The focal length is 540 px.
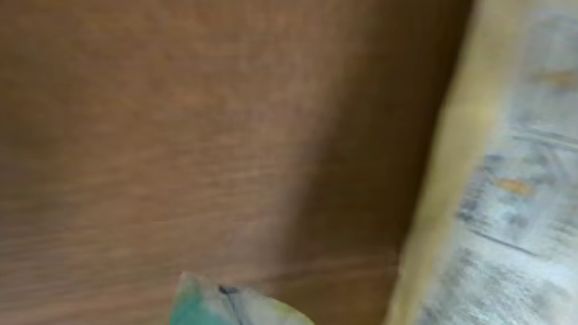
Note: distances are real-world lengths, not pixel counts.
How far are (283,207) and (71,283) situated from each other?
0.236 feet

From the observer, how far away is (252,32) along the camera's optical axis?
16.6 centimetres

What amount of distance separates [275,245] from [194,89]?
5.7cm

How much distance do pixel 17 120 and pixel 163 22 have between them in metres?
0.052

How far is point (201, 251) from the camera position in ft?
0.566

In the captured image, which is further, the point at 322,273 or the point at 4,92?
the point at 322,273

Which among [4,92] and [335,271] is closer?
[4,92]

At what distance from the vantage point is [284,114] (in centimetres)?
17.2

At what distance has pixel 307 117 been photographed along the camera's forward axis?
0.173 m

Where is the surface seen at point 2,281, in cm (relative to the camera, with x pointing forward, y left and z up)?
(16.1, 8.9, -3.7)

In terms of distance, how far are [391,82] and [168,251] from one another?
9.1 centimetres

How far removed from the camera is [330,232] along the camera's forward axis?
18.1 centimetres

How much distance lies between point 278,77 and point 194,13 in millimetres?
32

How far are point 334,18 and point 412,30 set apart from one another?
2.7 centimetres

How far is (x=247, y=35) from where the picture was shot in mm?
166

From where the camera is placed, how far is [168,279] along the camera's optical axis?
171mm

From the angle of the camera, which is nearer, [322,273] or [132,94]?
[132,94]

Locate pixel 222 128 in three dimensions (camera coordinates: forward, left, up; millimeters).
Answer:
(168, 21, 10)

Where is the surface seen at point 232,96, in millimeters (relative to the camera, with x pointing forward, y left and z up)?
(167, 18, 20)

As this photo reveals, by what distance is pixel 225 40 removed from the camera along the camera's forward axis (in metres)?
0.165

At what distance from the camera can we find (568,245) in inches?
6.27
